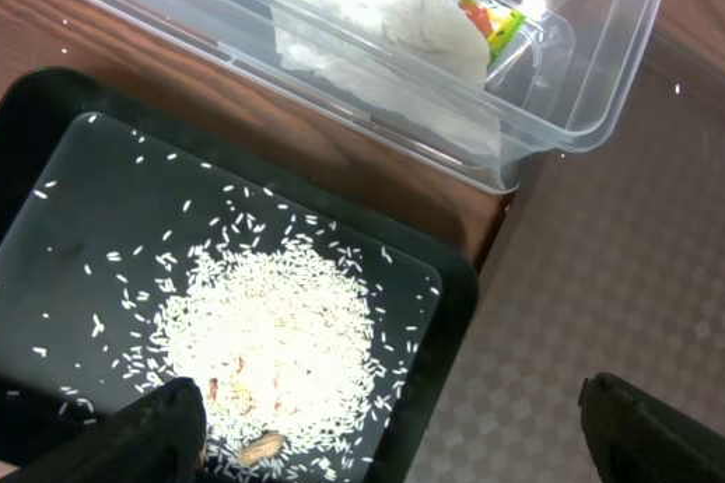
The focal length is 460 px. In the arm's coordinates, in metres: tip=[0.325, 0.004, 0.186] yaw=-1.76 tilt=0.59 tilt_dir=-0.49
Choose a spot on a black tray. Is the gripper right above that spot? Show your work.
Black tray: pixel (60, 107)
Spot straight below the gripper: (326, 324)
Offset right in the picture ≈ -0.155 m
Offset up in the picture ≈ 0.124 m
Picture right, in the arm's axes = (cos(yaw), sin(yaw)) = (cos(-1.76), sin(-1.76)) = (-0.188, -0.982)
Picture up, in the arm's axes = (-sin(yaw), cos(yaw)) = (0.982, -0.188)
Move = offset right * picture right + offset up * picture up = -0.155 * (-0.188, -0.982) + 0.124 * (0.982, -0.188) = (0.151, 0.129) m
Goal = tip + move = (0.325, 0.004) + (0.151, 0.129) = (0.476, 0.133) m
Length of the move = sqrt(0.151^2 + 0.129^2) = 0.199 m
Lined up (within 0.02 m)? 0.199 >= 0.02, so no
